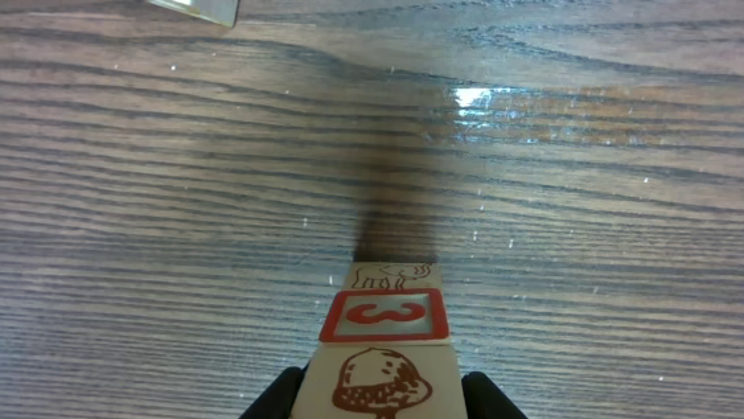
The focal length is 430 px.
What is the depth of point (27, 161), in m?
0.148
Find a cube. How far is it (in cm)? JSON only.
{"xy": [381, 401], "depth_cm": 7.5}
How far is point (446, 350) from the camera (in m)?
0.090
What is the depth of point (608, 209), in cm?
14.6
